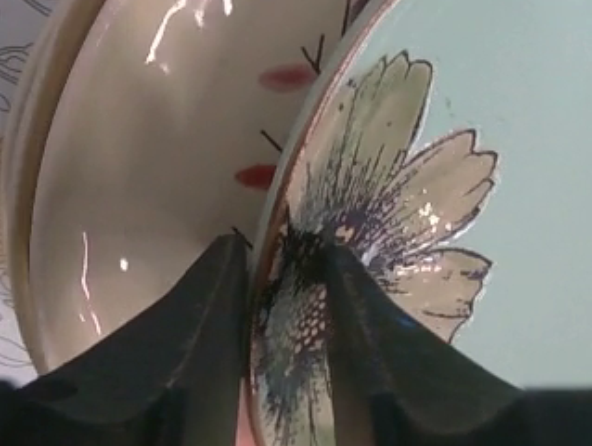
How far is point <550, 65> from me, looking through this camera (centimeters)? about 16.4 centimeters
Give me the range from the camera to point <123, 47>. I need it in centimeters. about 14.9 centimeters
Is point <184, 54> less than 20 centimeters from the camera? yes
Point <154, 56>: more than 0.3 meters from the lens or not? no
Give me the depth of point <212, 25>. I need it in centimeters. about 15.1 centimeters
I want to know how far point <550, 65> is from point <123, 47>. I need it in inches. about 3.7 inches
